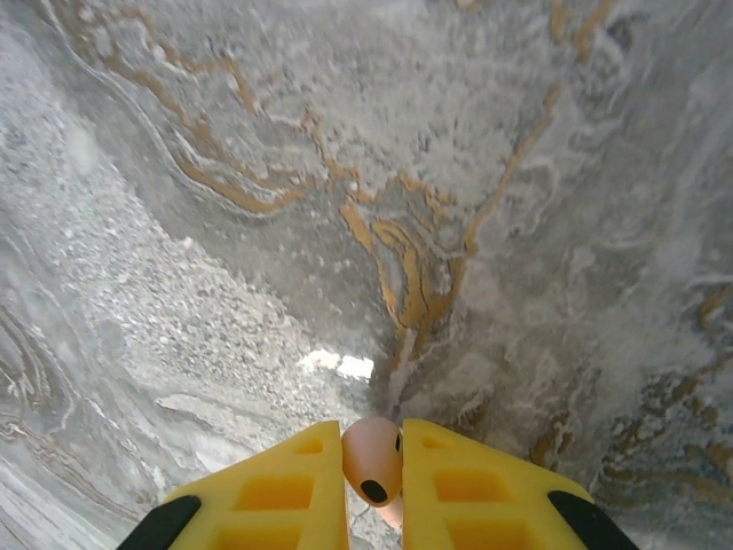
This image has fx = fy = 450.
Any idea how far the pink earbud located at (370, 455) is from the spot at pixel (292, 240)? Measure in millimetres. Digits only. 46
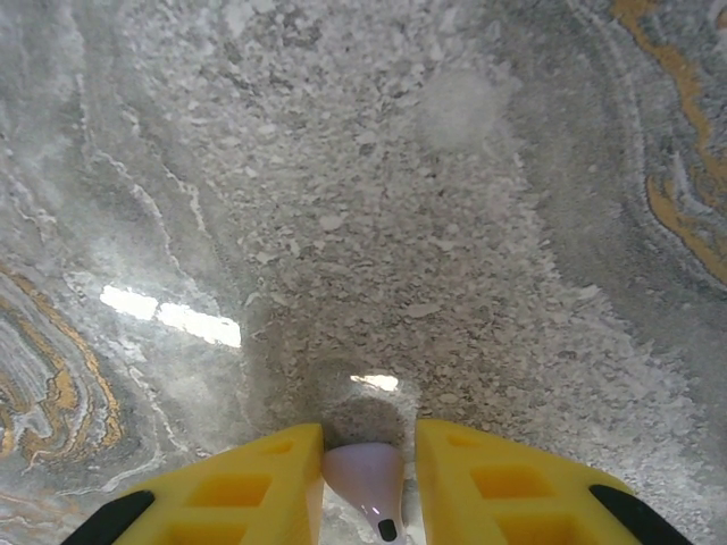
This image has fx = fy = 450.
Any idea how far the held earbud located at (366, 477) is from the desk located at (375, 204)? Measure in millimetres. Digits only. 53
